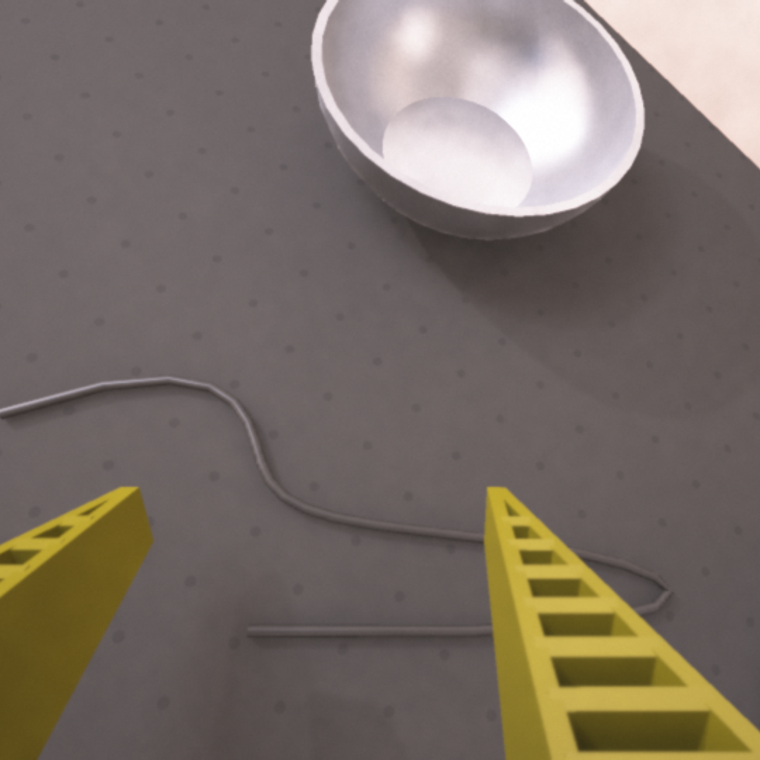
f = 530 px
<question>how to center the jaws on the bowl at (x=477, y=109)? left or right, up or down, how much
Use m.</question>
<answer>right: 0.046; up: 0.091</answer>
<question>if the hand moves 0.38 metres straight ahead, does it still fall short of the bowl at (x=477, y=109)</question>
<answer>No</answer>
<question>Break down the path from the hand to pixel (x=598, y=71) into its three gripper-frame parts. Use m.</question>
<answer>right: 0.090; up: 0.103; forward: 0.135</answer>
